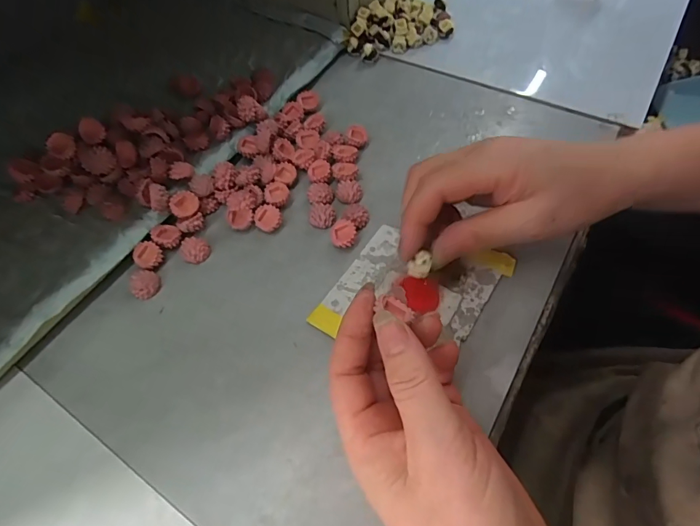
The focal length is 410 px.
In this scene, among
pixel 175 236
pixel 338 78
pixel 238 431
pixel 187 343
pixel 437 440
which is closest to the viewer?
pixel 437 440

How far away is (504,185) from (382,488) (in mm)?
163

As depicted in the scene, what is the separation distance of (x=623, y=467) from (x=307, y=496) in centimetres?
19.0

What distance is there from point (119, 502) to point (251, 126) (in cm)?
28.1

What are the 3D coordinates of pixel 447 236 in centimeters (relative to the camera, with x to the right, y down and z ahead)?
(5.7, -1.5, 23.9)

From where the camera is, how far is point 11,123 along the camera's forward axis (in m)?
0.377

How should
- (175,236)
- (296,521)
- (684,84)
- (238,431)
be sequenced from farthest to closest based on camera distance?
(684,84) > (175,236) > (238,431) > (296,521)

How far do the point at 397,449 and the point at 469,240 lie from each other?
12.2 centimetres

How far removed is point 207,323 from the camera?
0.269 m

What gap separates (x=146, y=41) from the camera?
501 millimetres

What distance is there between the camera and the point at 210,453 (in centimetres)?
22.5

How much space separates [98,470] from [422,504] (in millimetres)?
181

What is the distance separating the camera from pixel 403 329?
7.43 inches

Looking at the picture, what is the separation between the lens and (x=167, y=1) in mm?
487

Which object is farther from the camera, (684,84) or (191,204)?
(684,84)

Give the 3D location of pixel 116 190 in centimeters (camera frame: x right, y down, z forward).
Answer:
(-17.8, -5.5, 31.2)

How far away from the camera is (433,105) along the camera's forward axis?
1.232 feet

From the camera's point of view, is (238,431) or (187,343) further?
(187,343)

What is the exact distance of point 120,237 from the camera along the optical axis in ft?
0.961

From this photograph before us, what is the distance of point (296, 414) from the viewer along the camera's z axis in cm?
23.4

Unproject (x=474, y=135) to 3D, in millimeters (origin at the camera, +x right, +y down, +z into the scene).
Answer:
(106, -108, 348)

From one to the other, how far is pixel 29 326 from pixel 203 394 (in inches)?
4.79

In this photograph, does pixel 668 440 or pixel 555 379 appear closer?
pixel 668 440
